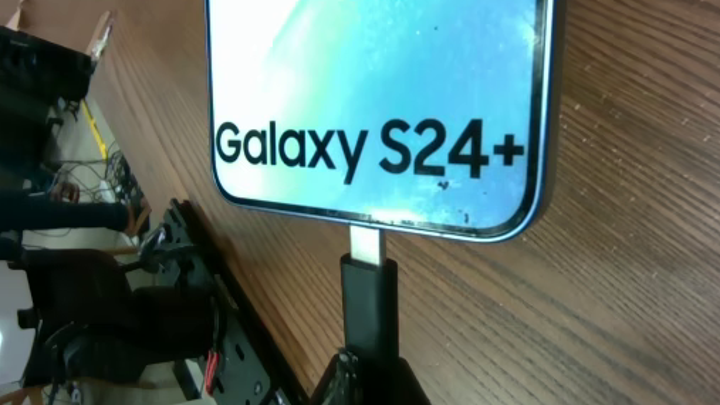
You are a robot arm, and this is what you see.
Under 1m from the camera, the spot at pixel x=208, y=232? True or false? True
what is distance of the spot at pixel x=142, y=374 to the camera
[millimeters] That's 334mm.
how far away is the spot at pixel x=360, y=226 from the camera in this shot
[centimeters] It's roughly 8.4cm from the lens.
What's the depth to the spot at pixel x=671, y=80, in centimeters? Estimated at 22.9cm.
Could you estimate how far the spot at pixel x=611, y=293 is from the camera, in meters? Around 0.234m.
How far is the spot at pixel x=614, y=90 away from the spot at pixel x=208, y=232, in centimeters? 39.3cm
